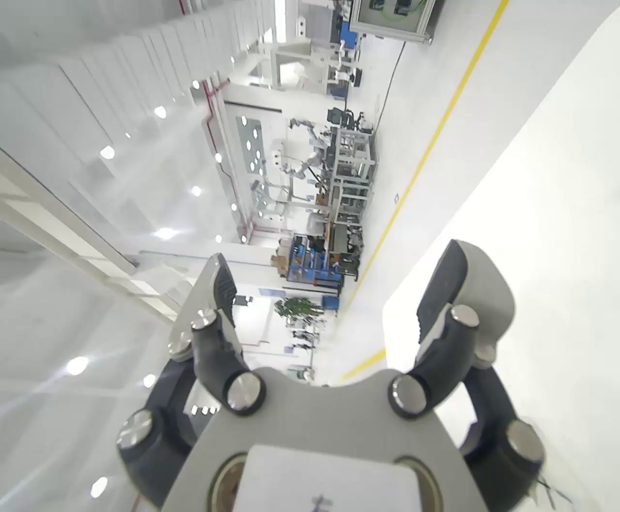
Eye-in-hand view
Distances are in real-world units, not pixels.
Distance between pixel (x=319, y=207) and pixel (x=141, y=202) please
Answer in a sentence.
The estimated distance from pixel (x=141, y=202) to pixel (x=319, y=207) is 370 cm.
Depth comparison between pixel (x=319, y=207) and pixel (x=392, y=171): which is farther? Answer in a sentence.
Ranking pixel (x=319, y=207) and pixel (x=392, y=171) by depth, the farther comes out as pixel (x=319, y=207).
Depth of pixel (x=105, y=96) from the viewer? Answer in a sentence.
Pixel (x=105, y=96) has a depth from the camera of 288 cm.
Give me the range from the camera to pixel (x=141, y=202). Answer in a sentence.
Pixel (x=141, y=202) sits 448 cm from the camera.
